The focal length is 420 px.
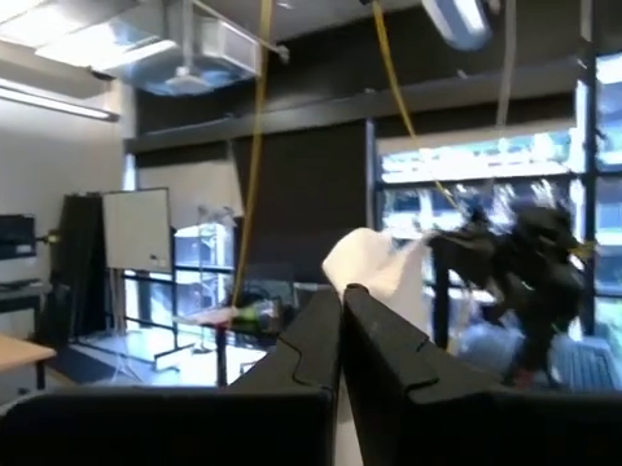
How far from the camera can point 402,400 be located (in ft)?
0.209

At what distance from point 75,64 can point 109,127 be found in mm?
927

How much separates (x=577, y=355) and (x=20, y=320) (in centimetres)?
348.5

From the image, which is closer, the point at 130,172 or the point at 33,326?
the point at 33,326

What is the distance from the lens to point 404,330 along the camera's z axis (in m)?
0.079

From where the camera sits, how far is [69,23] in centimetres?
273.0

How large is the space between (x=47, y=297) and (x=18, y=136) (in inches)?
61.48

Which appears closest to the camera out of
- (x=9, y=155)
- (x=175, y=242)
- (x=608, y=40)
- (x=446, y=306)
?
(x=446, y=306)

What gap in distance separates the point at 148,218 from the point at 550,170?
3.657 metres

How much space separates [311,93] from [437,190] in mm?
1366

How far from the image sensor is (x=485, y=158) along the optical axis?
3.192m

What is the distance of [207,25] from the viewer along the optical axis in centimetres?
319.2

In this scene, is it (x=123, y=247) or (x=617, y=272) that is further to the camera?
(x=123, y=247)

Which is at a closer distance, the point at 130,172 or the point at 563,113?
the point at 563,113

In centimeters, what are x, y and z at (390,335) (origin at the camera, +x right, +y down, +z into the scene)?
(1.5, 1.9, 7.7)

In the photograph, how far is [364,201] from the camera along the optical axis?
137.95 inches

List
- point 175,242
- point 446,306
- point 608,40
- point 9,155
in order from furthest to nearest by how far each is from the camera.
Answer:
point 175,242
point 9,155
point 608,40
point 446,306

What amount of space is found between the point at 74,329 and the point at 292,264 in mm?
2538

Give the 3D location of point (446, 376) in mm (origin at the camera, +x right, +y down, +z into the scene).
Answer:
(20, 21, 62)

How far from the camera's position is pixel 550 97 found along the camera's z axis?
2983 millimetres

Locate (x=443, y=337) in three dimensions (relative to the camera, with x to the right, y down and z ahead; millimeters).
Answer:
(379, 299, 1208)

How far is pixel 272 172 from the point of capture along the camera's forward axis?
385.9 cm

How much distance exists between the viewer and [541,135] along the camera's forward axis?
3030 millimetres
